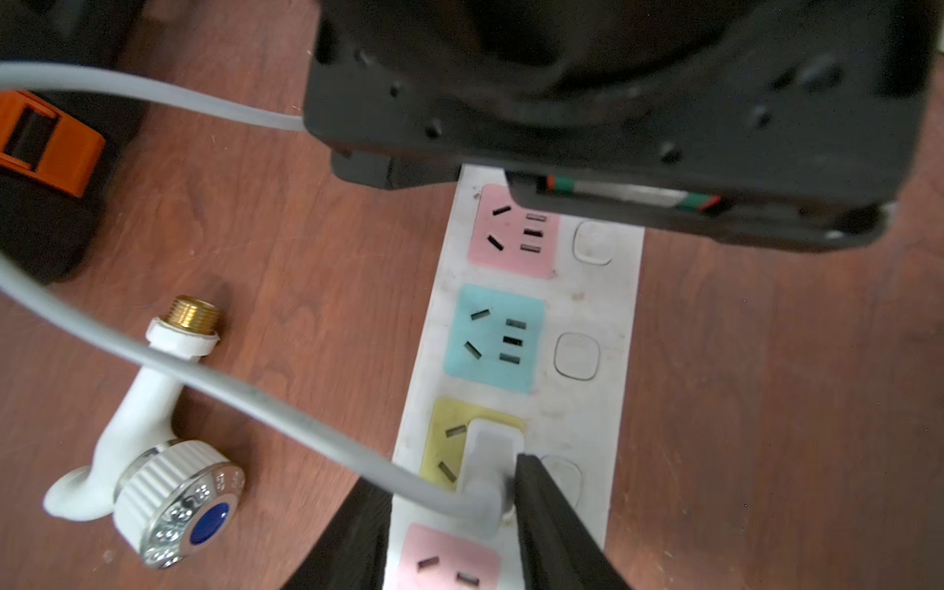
> If air were blown at the white faucet at 148,434 from the outside inward toward the photo's middle, which way would the white faucet at 148,434 be pushed, right or left?
Right
> If this photo were mirrored top-to-bottom, would the white faucet at 148,434 appear on the left or right of the power strip at 588,307?
Left
> Counting everything to the gripper's right as seen by the camera, is the power strip at 588,307 one of the things counted?
Yes
